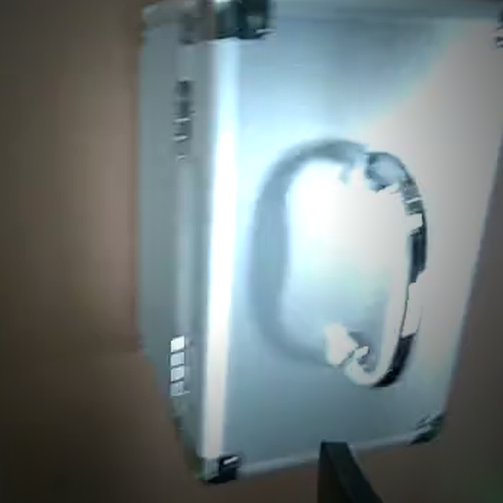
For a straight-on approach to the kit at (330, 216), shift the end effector 2.9in to the right and 2.4in up.
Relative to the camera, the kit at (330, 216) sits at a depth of 10.4in.
